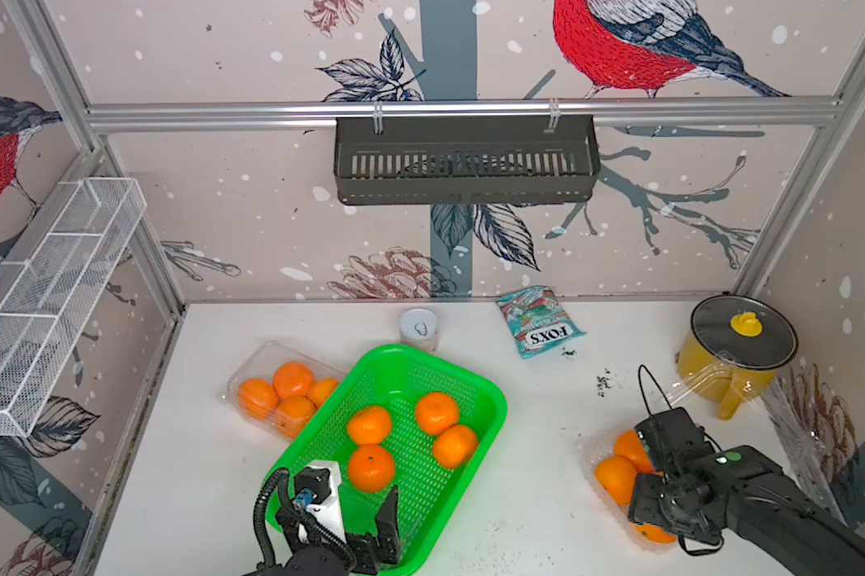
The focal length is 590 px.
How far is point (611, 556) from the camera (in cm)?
90.0
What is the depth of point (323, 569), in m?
0.544
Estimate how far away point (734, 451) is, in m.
0.627
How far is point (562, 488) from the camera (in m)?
0.965
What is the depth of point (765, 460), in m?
0.608
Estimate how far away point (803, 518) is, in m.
0.532
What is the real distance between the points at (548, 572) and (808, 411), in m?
0.568
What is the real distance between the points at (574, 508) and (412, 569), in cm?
29.9
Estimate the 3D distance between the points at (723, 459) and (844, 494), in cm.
53.2
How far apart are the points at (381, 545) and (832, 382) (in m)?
0.813
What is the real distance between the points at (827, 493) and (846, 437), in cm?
12.2
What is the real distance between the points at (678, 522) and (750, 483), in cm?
16.0
